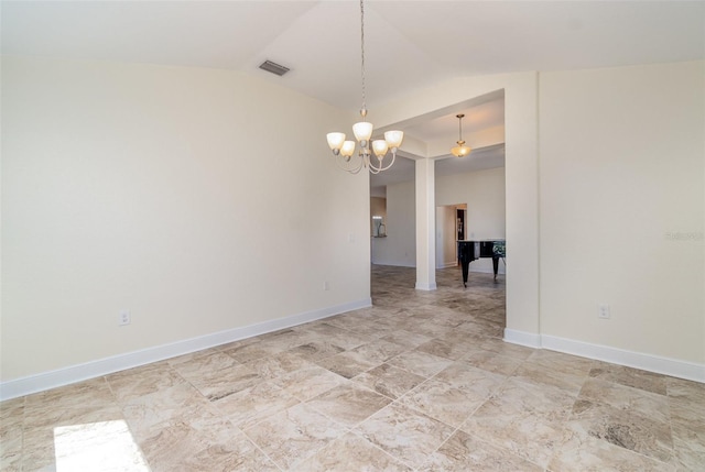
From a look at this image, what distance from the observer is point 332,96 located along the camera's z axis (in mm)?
3922

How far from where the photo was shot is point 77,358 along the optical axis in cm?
245

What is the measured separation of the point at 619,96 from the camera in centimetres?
261

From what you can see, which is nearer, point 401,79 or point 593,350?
point 593,350

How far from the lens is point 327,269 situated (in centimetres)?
419

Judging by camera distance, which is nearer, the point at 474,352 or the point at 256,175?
the point at 474,352

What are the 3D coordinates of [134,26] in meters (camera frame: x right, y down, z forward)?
(-1.57, -1.51, 2.22)

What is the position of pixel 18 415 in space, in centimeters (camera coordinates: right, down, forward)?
(-215, 115, 197)

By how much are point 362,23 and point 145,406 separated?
128 inches

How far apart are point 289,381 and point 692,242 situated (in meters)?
3.29

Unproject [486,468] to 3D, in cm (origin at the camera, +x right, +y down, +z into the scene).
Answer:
(64, 111, 146)

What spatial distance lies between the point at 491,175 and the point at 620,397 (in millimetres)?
7084

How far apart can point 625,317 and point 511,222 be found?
1.21 metres

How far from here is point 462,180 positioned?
29.2 ft

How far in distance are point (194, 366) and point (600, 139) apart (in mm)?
4062

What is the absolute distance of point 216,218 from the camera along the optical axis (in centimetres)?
316

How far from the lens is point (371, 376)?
243cm

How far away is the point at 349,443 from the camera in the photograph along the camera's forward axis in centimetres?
165

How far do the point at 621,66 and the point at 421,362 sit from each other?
9.94 feet

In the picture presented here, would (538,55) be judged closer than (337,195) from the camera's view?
Yes

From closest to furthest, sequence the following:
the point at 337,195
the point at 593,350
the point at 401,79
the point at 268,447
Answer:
the point at 268,447 < the point at 593,350 < the point at 401,79 < the point at 337,195

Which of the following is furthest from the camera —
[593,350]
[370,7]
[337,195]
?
[337,195]

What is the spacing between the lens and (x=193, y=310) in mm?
3025
